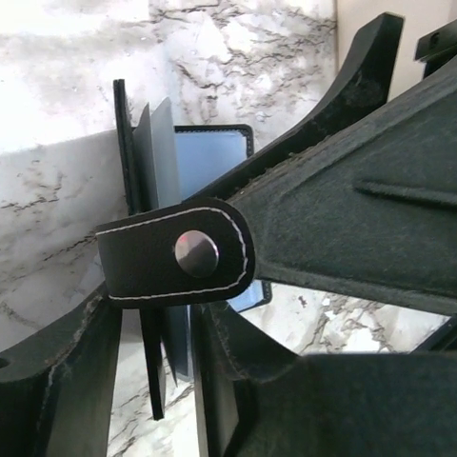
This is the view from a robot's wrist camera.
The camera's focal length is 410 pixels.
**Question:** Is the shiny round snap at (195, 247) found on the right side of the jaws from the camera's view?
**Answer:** yes

